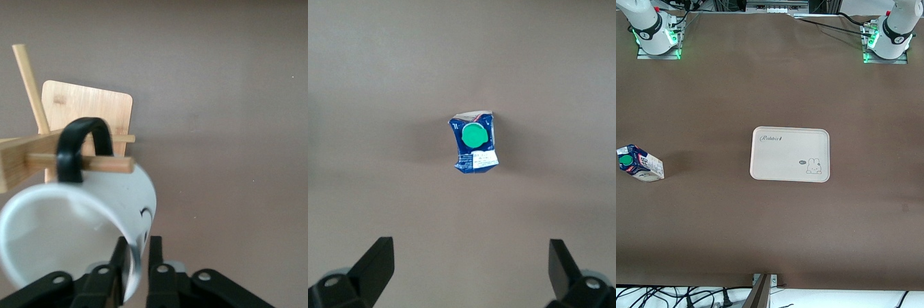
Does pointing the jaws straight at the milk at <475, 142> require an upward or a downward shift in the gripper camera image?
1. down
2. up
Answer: 2. up
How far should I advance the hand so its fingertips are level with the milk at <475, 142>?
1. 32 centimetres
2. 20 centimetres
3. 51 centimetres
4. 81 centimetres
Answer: 2. 20 centimetres
